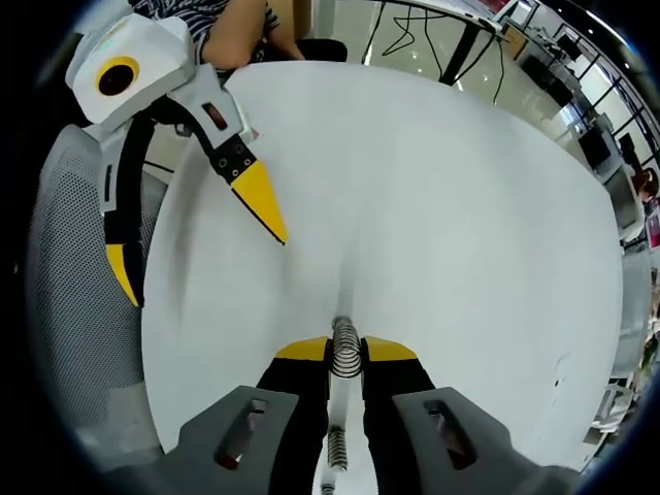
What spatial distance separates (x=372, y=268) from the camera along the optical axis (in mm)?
185

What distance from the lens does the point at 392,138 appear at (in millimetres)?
222

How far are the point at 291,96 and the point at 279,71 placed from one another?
0.263ft

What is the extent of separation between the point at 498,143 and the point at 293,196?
0.305 m

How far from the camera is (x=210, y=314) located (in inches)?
6.61

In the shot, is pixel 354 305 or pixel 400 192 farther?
pixel 400 192

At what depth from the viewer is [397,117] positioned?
23.2 cm

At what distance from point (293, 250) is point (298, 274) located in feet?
0.072

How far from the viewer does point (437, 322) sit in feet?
0.574

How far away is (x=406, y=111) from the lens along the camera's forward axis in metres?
0.236

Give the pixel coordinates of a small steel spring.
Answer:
[345,345]

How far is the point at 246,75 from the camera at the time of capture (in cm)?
25.1

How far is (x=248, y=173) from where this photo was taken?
4.29 inches

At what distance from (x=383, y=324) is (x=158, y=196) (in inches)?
11.20

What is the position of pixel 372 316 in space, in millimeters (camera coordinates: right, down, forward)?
(29, 60, 175)

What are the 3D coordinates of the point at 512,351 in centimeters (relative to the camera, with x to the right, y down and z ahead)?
(19.9, 12.2, 16.7)

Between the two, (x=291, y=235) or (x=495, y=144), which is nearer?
(x=291, y=235)

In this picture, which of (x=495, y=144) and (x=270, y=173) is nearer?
(x=270, y=173)
